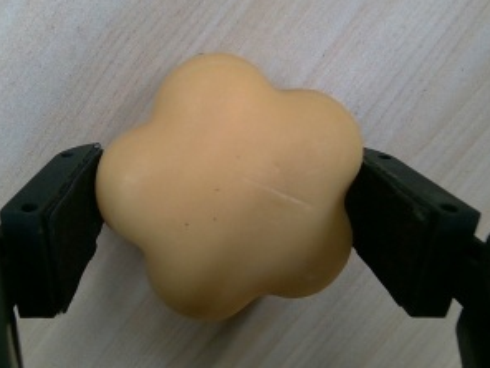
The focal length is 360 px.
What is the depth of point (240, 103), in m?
0.077
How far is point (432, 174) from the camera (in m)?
0.117
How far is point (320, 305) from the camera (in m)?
0.120
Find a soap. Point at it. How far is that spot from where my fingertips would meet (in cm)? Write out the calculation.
Where the fingertips would meet: pixel (230, 175), depth ≈ 11.2 cm
Soap: pixel (224, 179), depth ≈ 7.7 cm
Ahead = object depth - fingertip depth = 7.7 - 11.2 = -3.5 cm
Right of the fingertips ≈ -0.4 cm
Down from the fingertips ≈ 0.0 cm
Total distance = √(ahead² + right² + down²) = √((-3.5)² + (-0.4)² + 0.0²) = 3.5 cm
